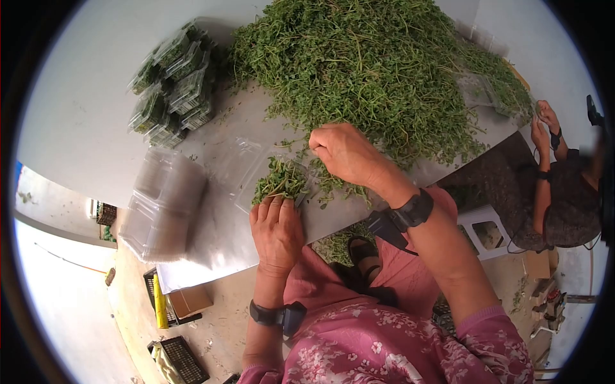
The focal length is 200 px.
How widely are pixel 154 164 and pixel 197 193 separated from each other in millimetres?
137

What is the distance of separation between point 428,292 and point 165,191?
54.3cm

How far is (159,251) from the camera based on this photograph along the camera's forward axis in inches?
11.75

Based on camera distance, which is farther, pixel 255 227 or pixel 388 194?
pixel 255 227

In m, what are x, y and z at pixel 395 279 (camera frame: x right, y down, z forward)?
(0.160, 0.163, 0.344)

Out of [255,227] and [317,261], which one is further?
[317,261]

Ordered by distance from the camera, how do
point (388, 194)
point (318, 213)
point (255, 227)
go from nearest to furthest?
point (388, 194), point (255, 227), point (318, 213)

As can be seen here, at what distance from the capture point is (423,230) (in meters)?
0.24

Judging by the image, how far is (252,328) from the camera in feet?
0.94

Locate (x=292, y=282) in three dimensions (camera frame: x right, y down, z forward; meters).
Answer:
(-0.057, 0.217, 0.468)

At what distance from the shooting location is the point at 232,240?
37.8 cm

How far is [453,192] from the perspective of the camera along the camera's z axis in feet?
3.46

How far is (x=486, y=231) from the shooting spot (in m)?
0.95

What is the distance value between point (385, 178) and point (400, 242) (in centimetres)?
10.5

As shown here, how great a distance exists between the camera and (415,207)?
23.0 centimetres

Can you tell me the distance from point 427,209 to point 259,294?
0.29 meters

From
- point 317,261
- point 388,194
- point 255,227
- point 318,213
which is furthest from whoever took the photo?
point 317,261

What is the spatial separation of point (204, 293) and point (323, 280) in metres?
1.15

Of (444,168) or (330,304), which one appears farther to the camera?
(330,304)

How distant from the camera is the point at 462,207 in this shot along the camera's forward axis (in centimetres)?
96.3

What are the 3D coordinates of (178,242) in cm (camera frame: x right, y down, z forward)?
(-30.1, 9.8, 35.1)

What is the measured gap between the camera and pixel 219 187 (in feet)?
1.34

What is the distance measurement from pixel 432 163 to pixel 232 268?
0.46 metres
